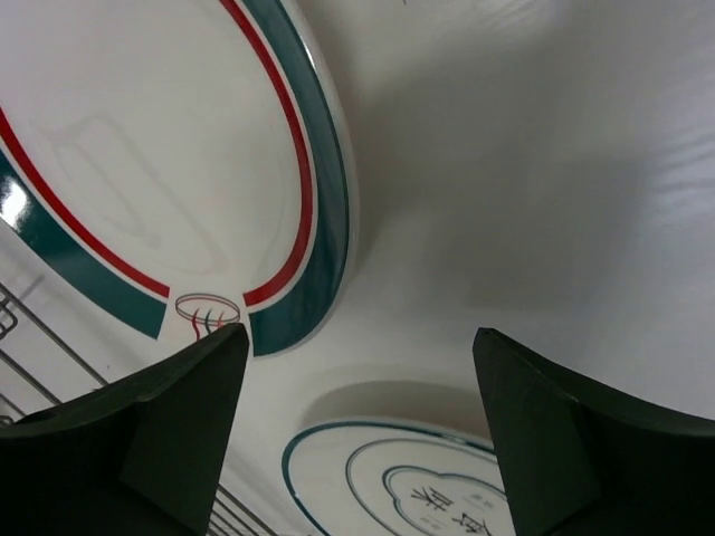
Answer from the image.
Q1. From where the camera is, is the spot at pixel (406,125) the more distant one compared to the spot at pixel (499,479)?
A: Yes B: No
A1. B

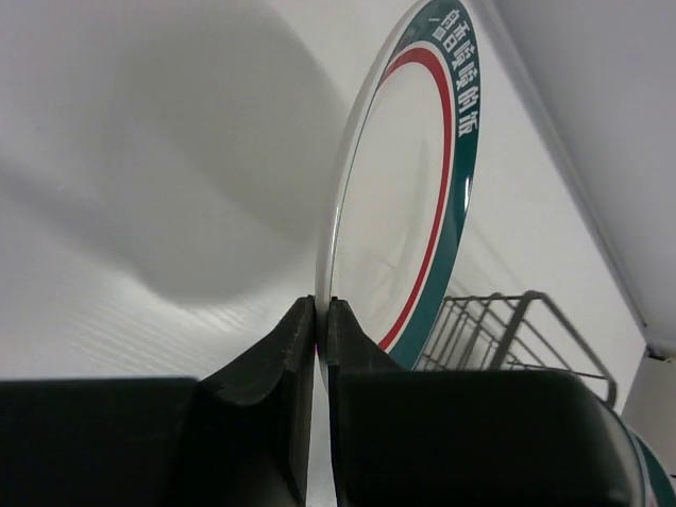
Q2. From where the camera is, is the spot at pixel (107,176) the more distant one compared to the spot at pixel (298,381)?
A: No B: Yes
A2. B

